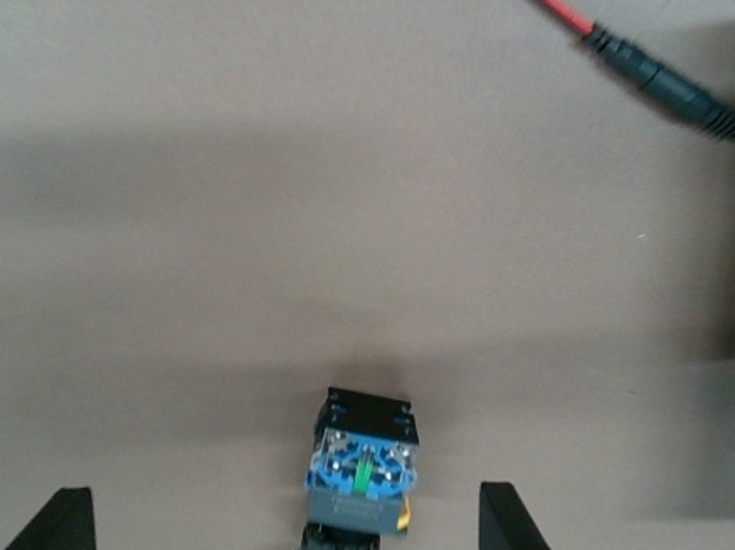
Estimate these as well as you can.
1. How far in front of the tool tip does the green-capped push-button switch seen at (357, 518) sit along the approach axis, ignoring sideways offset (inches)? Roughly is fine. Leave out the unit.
2
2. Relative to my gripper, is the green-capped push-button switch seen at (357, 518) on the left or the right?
right
